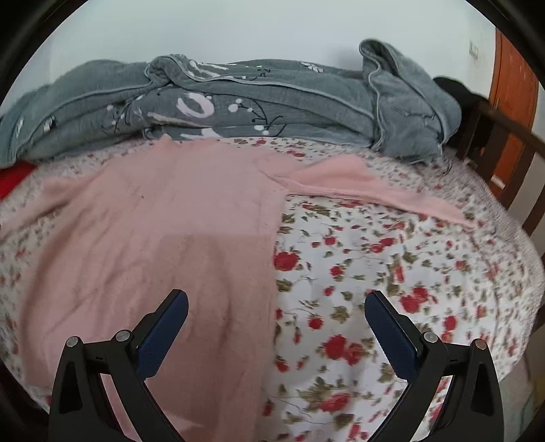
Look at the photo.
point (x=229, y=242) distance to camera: 19.6 cm
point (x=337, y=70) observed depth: 58.5 cm
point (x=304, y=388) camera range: 11.7 cm
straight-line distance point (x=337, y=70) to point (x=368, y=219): 68.0 cm
